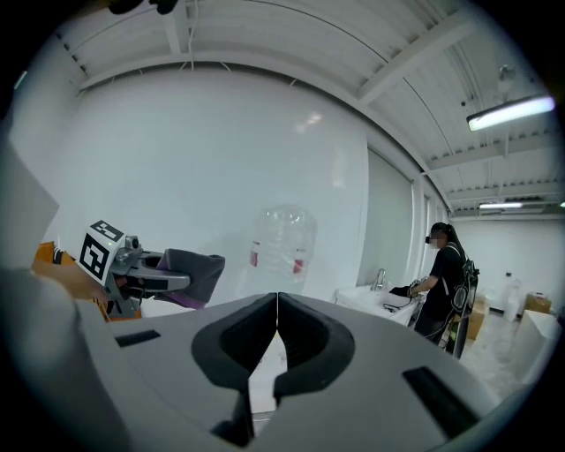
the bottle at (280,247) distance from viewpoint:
19.7 inches
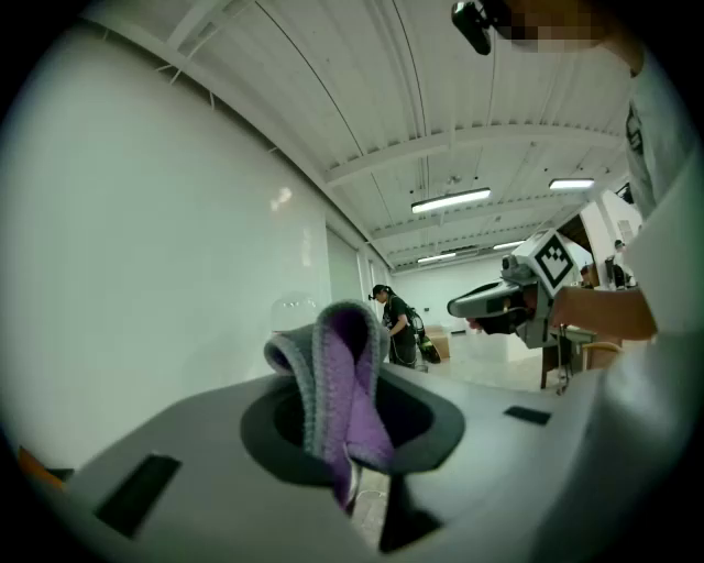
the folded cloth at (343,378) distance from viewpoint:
2.6 inches
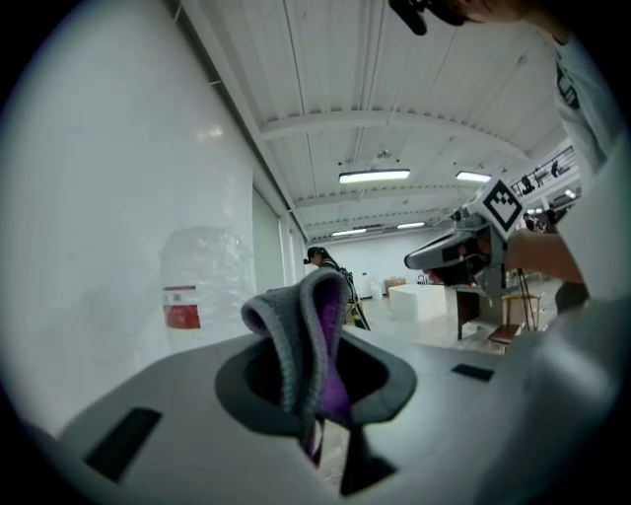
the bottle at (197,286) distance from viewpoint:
11.1 inches
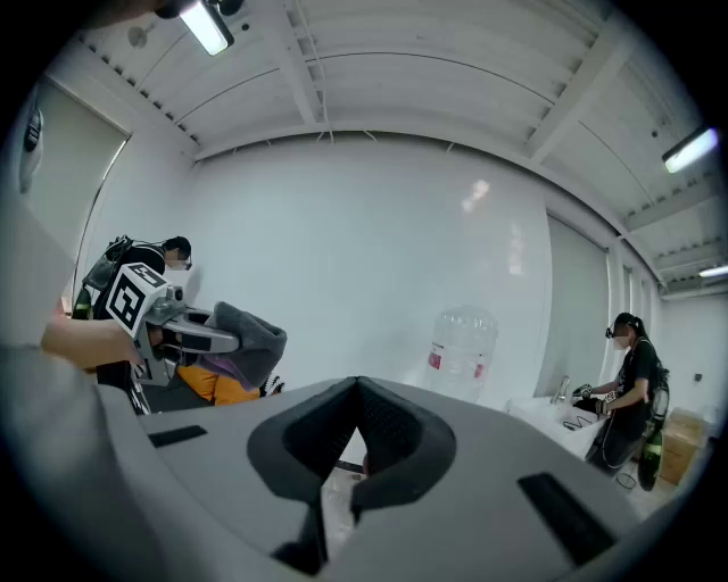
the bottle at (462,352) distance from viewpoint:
23.3 inches
